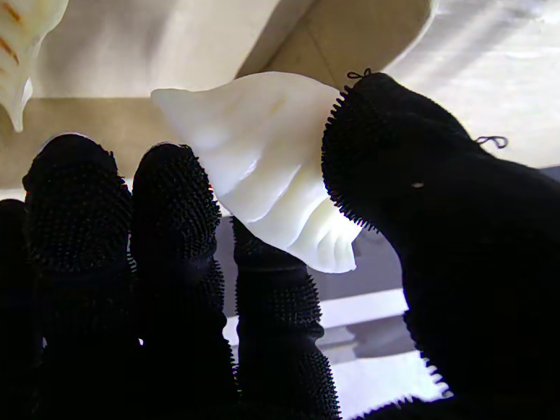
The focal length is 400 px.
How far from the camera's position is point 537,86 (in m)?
0.335

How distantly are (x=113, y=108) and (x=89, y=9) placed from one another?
0.158ft

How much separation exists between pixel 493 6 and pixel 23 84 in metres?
0.217

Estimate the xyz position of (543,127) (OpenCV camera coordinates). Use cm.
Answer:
(25.9, -8.3, 45.2)

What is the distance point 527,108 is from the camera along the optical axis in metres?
0.379

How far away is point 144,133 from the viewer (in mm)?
167

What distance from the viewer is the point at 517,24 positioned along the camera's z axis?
0.776ft

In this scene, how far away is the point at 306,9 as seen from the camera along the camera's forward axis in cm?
15.8

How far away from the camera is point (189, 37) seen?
0.152 meters

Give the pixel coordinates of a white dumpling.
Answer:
[269, 165]

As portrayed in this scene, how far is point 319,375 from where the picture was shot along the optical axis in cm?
12.1

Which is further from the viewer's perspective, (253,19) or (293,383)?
(253,19)

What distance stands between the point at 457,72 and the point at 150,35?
20.4 centimetres

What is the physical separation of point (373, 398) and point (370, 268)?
0.133 meters

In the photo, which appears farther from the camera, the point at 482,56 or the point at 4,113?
the point at 482,56

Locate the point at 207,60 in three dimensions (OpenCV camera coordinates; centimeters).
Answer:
(-3.2, -6.5, 16.9)

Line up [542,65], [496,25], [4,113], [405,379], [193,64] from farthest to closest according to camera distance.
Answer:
[405,379] > [542,65] > [496,25] > [193,64] > [4,113]

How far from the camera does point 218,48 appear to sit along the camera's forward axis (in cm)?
16.4
